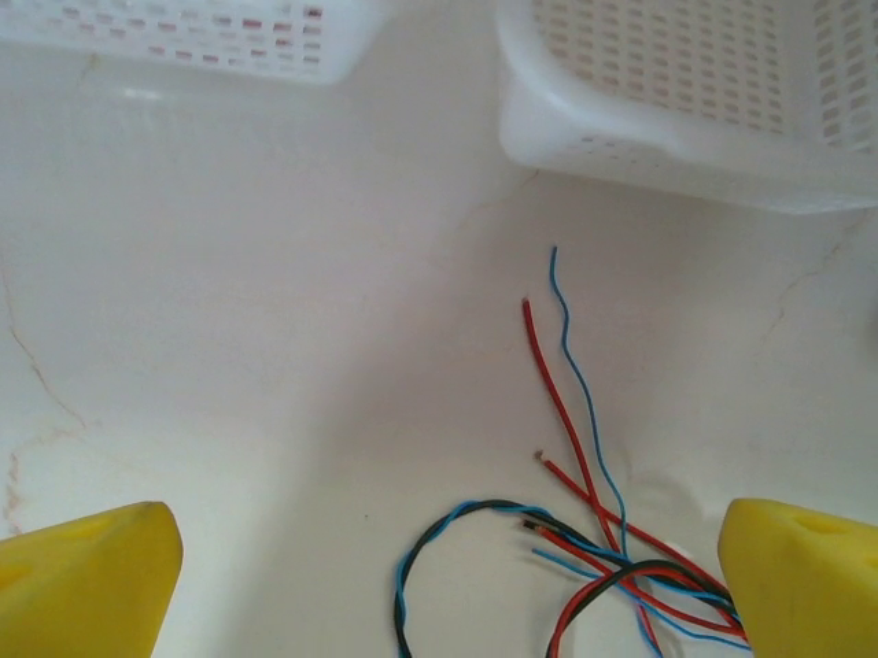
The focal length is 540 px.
<question>sideways and vertical correction to aim the gripper at the white basket at <736, 102>? Answer in cm.</question>
<answer>17.0 cm right / 5.6 cm up.</answer>
<question>How far does the camera sit from the white basket at <736, 102>? Answer in cm.</question>
<answer>31.4 cm.</answer>
